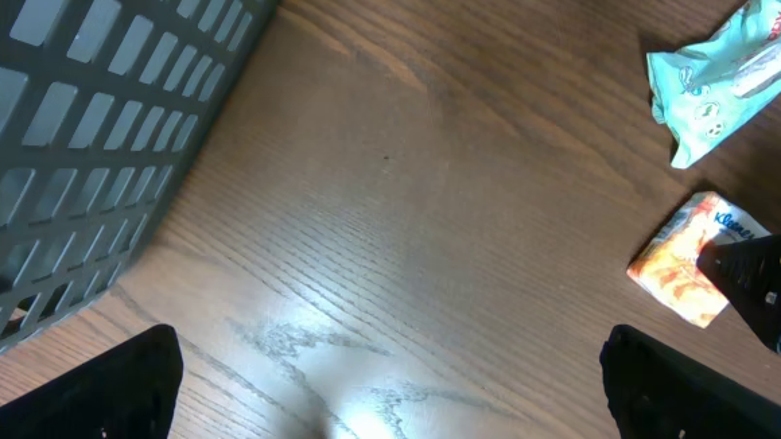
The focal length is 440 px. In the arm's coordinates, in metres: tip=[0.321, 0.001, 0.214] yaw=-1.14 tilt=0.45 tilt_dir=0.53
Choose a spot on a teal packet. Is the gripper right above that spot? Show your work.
Teal packet: at (726, 74)
Spot straight below the gripper: (399, 242)
Offset right in the picture: about 0.200 m
Offset up in the picture: about 0.110 m
Picture right, in the arm's axes = (cos(yaw), sin(yaw)) = (cos(-1.14), sin(-1.14)) = (0.418, -0.909)
Picture up, in the arm's axes = (-sin(yaw), cos(yaw)) = (0.909, 0.418)
Move = offset right * picture right + offset up * picture up = 0.200 * (0.418, -0.909) + 0.110 * (0.909, 0.418) = (0.184, -0.136) m
Goal = tip + move = (0.321, 0.001) + (0.184, -0.136) = (0.505, -0.135) m
Length of the move = sqrt(0.184^2 + (-0.136)^2) = 0.229 m
Lined up (within 0.02 m)? 0.229 >= 0.02, so no
